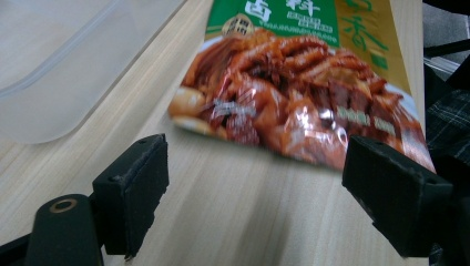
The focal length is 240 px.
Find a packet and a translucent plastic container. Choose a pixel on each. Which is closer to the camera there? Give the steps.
Packet: pixel (294, 83), depth: about 15.5 cm
Translucent plastic container: pixel (72, 41), depth: about 9.7 cm
Depths: 9.7 < 15.5
Closer to the camera: translucent plastic container
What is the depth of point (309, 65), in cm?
16.5
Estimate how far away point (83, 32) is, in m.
0.101
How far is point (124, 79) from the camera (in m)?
0.156
